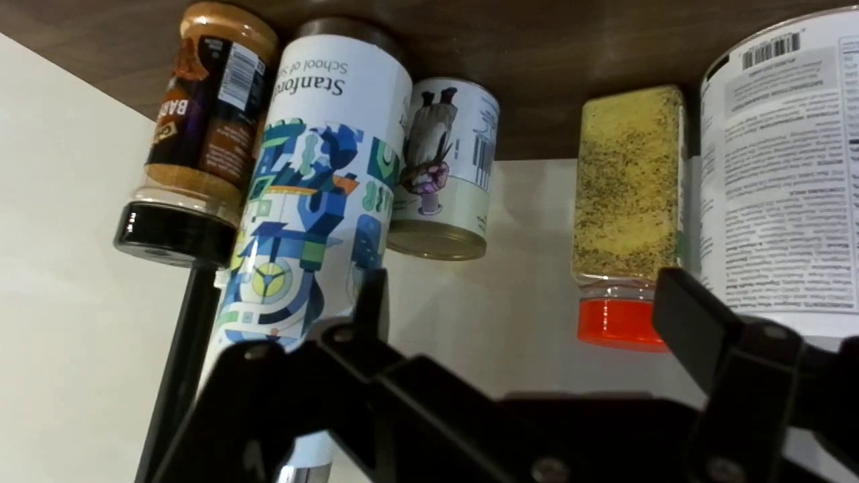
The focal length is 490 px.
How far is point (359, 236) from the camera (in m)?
0.24
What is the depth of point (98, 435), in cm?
62.7
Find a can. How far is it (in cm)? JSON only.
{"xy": [457, 161], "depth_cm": 29.3}
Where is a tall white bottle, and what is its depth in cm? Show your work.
Position in the image: (322, 153)
Endpoints: (251, 182), (389, 216)
Apparent size = √((389 - 251)² + (216 - 182)²) = 142 px
True size ≈ 7.1 cm
Depth = focal length · true size / apparent size = 490 · 7.1 / 142 = 24.5 cm
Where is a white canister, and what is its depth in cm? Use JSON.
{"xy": [782, 168], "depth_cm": 20.5}
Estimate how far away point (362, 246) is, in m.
0.24
